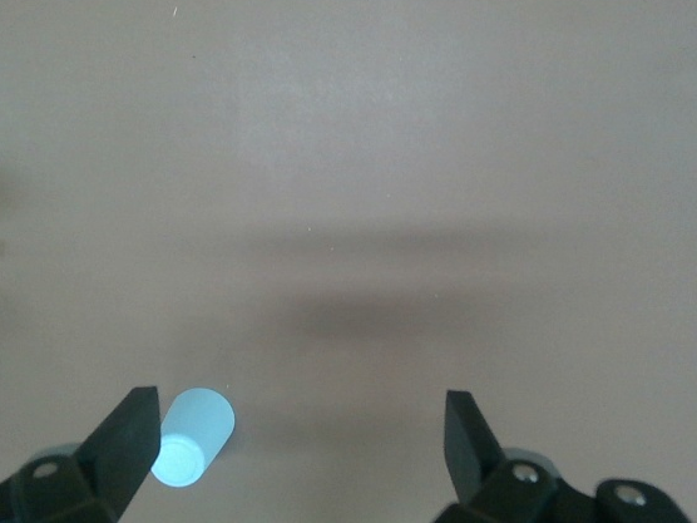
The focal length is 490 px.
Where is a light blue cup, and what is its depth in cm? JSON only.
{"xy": [198, 425], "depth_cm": 49.1}
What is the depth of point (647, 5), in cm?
47.6
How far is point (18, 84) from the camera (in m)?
0.507
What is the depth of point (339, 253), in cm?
52.1
